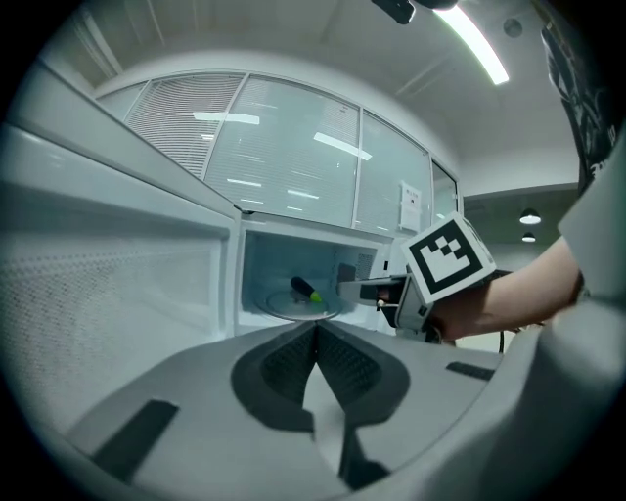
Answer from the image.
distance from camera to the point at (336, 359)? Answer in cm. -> 7.6cm.
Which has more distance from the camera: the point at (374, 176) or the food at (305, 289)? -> The point at (374, 176).
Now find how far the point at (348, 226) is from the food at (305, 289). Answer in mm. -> 761mm.
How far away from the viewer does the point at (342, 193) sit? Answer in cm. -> 105.6cm.
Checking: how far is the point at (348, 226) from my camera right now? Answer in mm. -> 1088mm.
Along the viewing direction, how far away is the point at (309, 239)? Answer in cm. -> 27.6cm.
